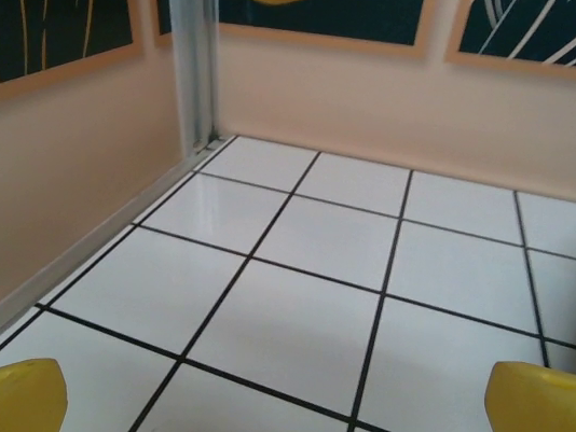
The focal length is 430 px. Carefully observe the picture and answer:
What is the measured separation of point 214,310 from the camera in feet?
0.903

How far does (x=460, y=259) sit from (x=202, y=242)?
201 mm

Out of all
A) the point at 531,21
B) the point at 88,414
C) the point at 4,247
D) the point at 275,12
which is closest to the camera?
the point at 88,414

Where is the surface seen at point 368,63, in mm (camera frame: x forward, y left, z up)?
(451, -83, 159)

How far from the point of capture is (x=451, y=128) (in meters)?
0.452

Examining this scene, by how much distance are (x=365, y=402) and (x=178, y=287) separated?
0.466ft

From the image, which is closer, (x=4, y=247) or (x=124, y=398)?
(x=124, y=398)

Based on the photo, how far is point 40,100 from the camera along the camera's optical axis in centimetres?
31.6

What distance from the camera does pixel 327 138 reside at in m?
0.501

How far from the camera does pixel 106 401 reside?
216 mm

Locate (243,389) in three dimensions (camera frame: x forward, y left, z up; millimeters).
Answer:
(228, 24, -94)

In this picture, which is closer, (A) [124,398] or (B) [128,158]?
(A) [124,398]

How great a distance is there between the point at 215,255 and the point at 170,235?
4.5 centimetres

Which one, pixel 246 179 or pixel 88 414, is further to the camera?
pixel 246 179

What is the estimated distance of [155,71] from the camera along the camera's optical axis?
1.468ft

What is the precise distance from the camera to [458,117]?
44.4cm

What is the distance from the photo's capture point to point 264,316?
27.3 cm

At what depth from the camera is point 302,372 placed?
24.0 cm

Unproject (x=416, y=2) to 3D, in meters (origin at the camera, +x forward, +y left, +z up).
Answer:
(0.413, -0.122, 0.202)

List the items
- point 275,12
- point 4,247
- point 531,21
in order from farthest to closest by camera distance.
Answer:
1. point 275,12
2. point 531,21
3. point 4,247

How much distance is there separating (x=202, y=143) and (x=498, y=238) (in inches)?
13.43

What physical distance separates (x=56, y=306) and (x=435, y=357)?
9.42 inches

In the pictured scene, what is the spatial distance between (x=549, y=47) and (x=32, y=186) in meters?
0.457
